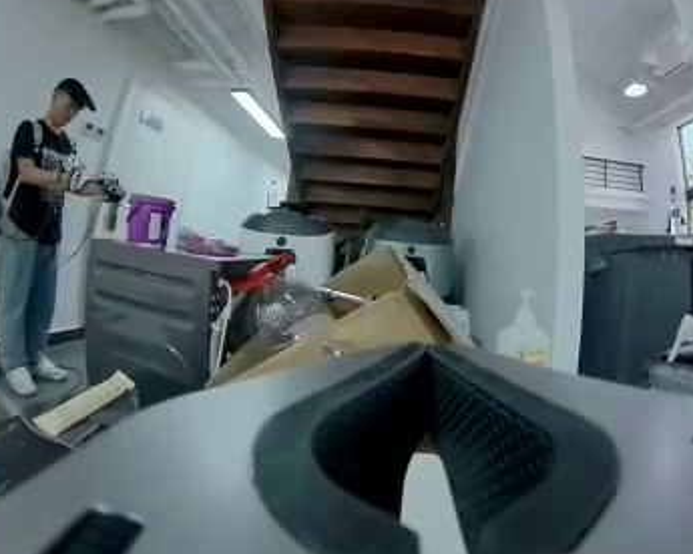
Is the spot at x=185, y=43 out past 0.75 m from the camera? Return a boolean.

True

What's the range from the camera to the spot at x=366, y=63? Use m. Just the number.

1.56

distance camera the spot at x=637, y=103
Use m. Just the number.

3.13

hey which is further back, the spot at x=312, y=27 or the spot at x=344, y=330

spot at x=312, y=27

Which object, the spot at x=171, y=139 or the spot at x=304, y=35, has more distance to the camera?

spot at x=171, y=139

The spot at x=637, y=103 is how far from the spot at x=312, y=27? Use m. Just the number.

5.75

